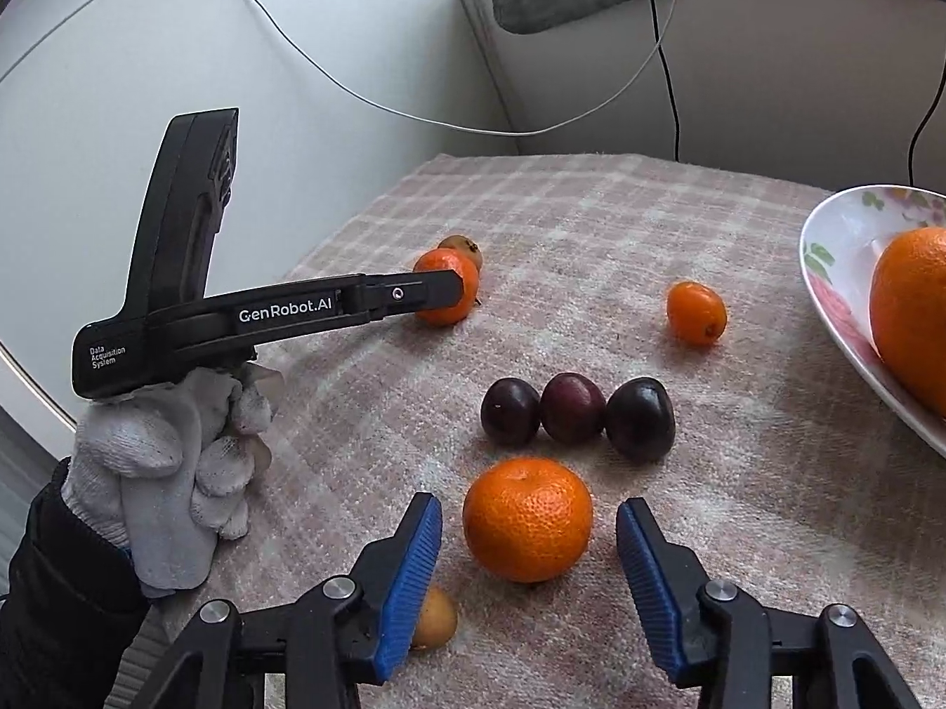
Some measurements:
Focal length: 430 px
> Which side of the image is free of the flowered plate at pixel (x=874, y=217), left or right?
left
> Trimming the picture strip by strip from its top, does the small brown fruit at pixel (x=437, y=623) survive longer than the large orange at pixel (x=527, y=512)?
yes
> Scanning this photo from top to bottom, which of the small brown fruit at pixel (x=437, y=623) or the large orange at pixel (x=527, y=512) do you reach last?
the small brown fruit
